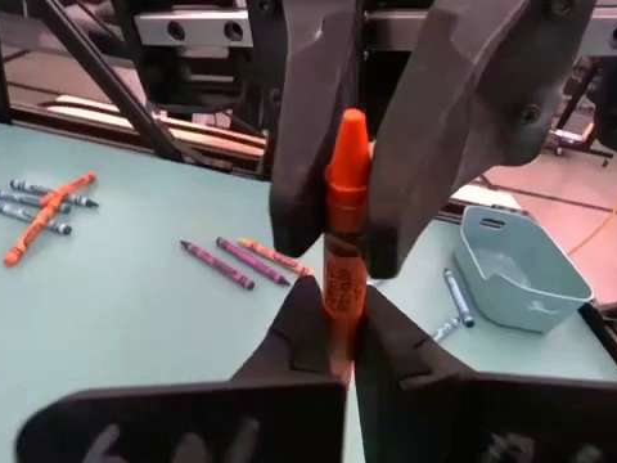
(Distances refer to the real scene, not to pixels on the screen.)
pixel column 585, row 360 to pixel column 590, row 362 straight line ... 5 millimetres
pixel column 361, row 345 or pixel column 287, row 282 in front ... Pixel column 361, row 345
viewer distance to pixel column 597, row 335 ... 452 millimetres
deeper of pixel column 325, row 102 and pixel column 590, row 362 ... Pixel column 590, row 362
